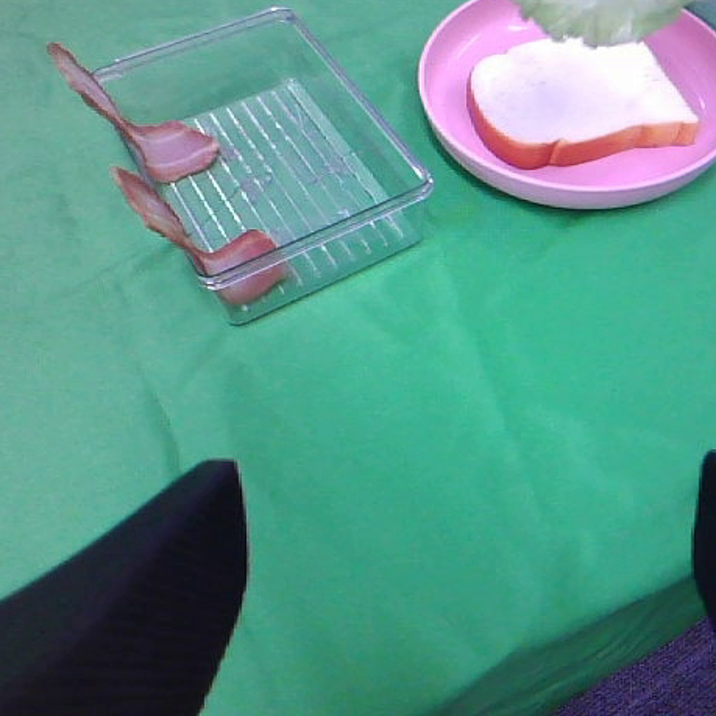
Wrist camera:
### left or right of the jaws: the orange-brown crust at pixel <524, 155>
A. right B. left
A. right

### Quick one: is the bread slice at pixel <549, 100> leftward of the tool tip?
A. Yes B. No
B. No

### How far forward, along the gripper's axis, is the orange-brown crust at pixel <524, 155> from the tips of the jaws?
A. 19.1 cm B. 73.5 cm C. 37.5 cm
C. 37.5 cm

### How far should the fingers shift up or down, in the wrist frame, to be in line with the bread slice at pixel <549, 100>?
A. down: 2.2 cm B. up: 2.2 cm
B. up: 2.2 cm

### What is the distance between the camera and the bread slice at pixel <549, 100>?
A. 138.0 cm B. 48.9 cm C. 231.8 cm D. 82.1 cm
B. 48.9 cm

